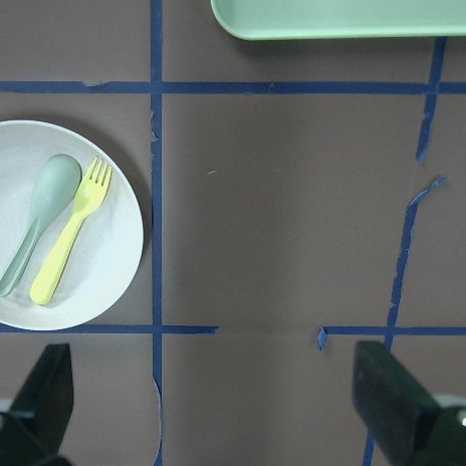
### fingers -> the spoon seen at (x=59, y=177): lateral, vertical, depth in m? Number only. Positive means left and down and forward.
[0.12, -0.04, 0.27]

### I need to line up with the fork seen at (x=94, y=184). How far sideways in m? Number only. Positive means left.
0.09

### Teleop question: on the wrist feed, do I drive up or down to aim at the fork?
up

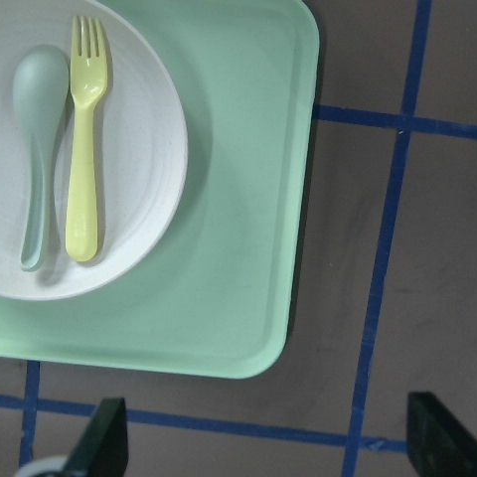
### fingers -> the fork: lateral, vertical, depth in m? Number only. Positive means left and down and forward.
[0.10, -0.16, 0.16]

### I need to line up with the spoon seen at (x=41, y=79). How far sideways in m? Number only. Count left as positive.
0.13

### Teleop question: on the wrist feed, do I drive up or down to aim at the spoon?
up

